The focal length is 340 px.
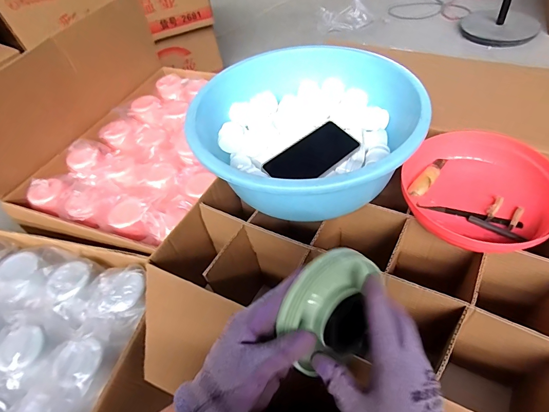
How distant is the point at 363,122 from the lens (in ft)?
2.000

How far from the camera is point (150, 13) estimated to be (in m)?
1.186

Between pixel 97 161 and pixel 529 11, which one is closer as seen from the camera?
pixel 97 161

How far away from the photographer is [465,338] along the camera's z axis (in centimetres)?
51.8

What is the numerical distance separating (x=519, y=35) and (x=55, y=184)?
1977 mm

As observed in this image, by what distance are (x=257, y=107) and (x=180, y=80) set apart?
22.73 inches

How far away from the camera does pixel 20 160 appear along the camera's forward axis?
83.5 cm

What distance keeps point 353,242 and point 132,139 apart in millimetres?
645

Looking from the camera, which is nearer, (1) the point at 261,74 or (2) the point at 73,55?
(1) the point at 261,74

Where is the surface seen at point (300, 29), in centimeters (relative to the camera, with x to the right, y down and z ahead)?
(14.6, -94.3, 180.5)

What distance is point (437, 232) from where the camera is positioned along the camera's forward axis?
491 mm

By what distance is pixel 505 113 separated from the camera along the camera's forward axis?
73.0 cm

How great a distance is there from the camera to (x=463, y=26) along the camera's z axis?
165.9 cm

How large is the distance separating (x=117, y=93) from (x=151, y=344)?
2.611ft

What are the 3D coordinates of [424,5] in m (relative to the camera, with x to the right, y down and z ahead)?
(0.857, -1.137, 1.853)

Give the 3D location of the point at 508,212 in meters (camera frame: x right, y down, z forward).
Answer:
(0.358, 0.011, 0.488)

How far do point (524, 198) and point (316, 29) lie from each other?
161.9 centimetres

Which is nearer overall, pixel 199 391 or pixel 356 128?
pixel 199 391

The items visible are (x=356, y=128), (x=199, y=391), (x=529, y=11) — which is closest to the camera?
(x=199, y=391)

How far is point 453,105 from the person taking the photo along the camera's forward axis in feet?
2.611

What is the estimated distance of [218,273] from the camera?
0.508 metres

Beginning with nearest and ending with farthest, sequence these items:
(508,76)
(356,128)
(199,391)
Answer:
(199,391) < (356,128) < (508,76)

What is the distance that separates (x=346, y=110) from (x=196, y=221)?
33.9cm
